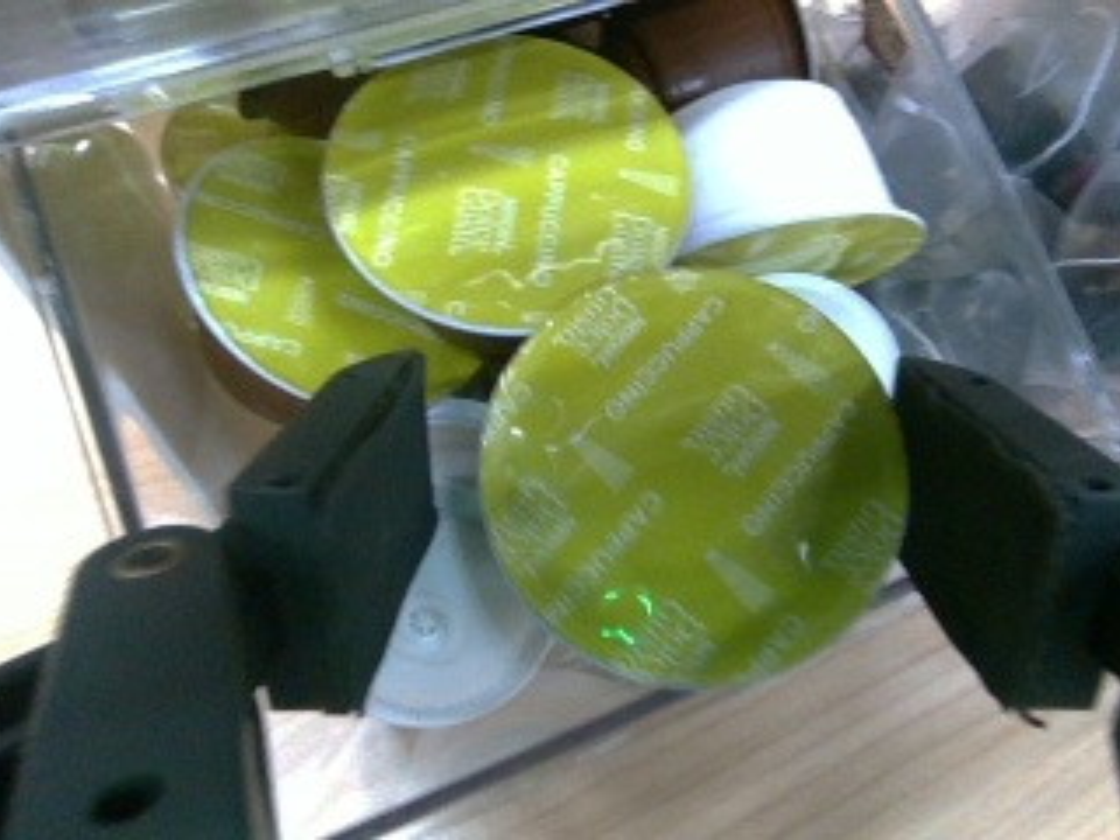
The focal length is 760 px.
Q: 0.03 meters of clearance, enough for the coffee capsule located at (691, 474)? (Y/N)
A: N
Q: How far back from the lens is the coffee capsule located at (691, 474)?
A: Roughly 0.094 meters
